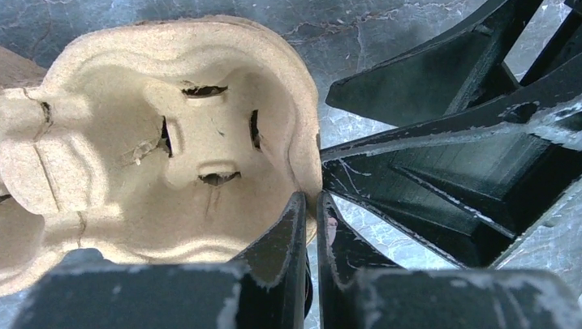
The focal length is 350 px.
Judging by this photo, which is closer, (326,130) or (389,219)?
(389,219)

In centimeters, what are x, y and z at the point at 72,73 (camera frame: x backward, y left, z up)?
(-13.4, 8.0, 3.4)

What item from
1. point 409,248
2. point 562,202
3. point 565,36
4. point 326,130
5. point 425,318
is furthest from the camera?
point 409,248

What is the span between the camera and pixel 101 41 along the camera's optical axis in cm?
12.7

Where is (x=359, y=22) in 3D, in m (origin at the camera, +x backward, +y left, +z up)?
(-0.212, -0.042, 0.088)

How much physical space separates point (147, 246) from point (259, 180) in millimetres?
60

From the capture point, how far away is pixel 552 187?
0.10 m

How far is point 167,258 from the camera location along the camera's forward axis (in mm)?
166

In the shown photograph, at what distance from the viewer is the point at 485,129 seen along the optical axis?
104mm

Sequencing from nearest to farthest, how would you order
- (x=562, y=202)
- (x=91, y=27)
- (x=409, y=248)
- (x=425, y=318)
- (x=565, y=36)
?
1. (x=425, y=318)
2. (x=562, y=202)
3. (x=565, y=36)
4. (x=91, y=27)
5. (x=409, y=248)

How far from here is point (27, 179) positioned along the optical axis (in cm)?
14.3

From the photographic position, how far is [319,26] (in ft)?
0.69

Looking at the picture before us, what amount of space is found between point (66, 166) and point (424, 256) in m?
0.26

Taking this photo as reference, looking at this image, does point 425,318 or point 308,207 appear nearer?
point 425,318

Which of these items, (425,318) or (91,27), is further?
(91,27)

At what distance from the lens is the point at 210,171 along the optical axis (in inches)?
7.51

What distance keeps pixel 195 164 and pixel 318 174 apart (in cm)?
8.3

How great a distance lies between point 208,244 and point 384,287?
147 millimetres

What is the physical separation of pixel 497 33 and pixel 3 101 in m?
0.21

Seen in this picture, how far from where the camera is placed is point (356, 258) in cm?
7.9

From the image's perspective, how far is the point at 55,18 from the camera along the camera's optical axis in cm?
19.2

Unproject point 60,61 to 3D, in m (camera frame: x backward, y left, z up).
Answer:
(-0.131, 0.083, 0.037)

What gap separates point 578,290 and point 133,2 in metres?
0.46
